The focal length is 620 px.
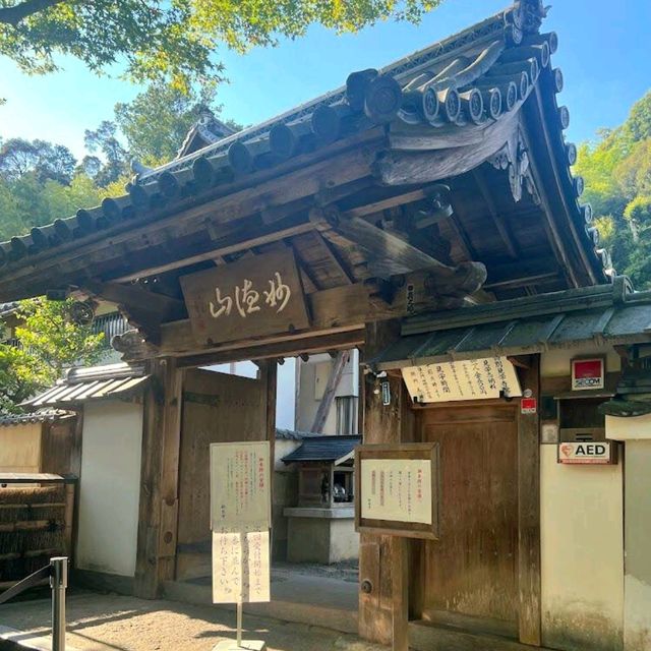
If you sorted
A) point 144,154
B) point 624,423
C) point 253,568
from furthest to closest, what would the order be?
1. point 144,154
2. point 253,568
3. point 624,423

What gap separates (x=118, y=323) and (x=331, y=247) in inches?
565

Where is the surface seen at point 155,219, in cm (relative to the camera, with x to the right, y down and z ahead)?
(-146, -91, 531)

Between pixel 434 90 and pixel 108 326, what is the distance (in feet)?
56.8

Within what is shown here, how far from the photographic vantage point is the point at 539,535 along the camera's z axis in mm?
4922

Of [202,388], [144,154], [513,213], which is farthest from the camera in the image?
[144,154]

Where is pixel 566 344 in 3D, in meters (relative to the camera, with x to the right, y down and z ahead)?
(1.71, 0.13, 4.40)

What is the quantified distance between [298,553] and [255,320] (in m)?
6.24

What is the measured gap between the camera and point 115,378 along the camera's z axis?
8.61 metres

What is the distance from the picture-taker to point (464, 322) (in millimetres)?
5355

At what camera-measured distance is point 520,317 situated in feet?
16.5

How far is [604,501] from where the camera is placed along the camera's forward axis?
4660 millimetres

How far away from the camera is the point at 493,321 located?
5168 millimetres

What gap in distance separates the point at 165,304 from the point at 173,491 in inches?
93.8

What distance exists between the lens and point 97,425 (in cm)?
883

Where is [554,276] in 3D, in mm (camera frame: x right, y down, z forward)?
(2542, -547, 6863)

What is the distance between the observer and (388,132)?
12.4 feet

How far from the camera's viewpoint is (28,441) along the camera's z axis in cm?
1053

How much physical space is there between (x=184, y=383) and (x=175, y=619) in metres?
2.84

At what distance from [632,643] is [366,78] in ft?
13.8

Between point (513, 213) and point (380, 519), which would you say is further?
point (513, 213)

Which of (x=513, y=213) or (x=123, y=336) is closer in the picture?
(x=513, y=213)

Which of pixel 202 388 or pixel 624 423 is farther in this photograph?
pixel 202 388
